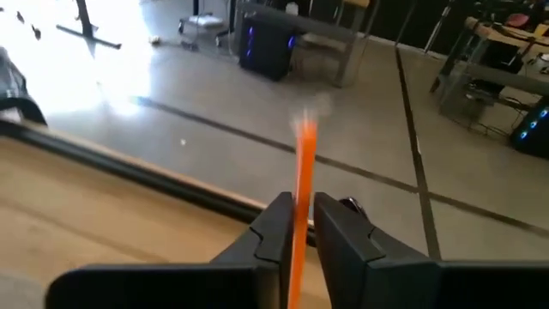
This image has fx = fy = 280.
camera distance: the spot at (206, 13) less than the spot at (354, 127)? Answer yes or no.
Answer: No
Is the spot at (43, 21) further back in the scene than the spot at (416, 162)? Answer yes or no.
Answer: Yes
Camera-to-spot at (202, 99) range? No need to be exact.
Answer: 2.2 metres
Guess how far the spot at (102, 172) is from the lens. No need to be exact.
Answer: 0.4 metres
Let me know the depth of the spot at (534, 207). No need to be exact.
Answer: 1.9 metres
How far does the spot at (202, 99) sit from the spot at (206, 13)? No need to be exact.
Answer: 1.8 metres
